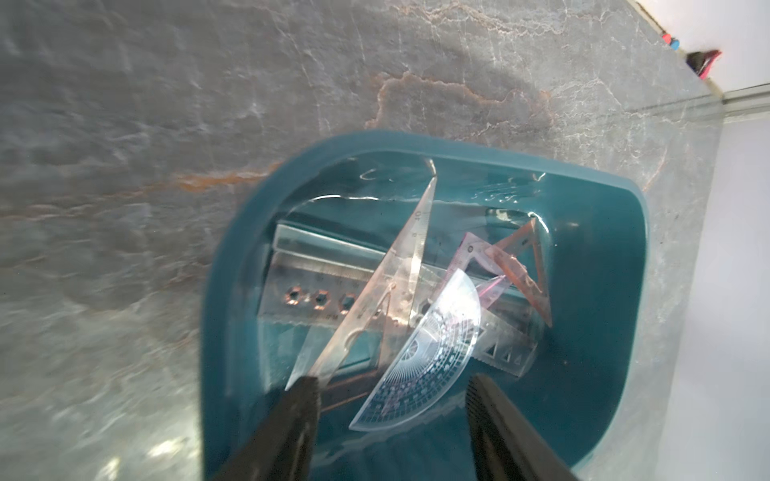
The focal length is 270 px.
What offset, measured in the gripper's frame, separates the fingertips from the long straight ruler @ (x=333, y=267)? Measure in centimetres. Reply in plain English. -> 2.7 cm left, 1.4 cm up and 5.2 cm forward, relative to the hand.
In order to align with the protractor @ (x=433, y=346), should the arm translate left or right? Tell me briefly. -> Right, as far as I can tell.
The protractor @ (x=433, y=346): still ahead of the fingertips after they advance 3 cm in the direction they face? Write 1 for yes and 0 for no. -> 1
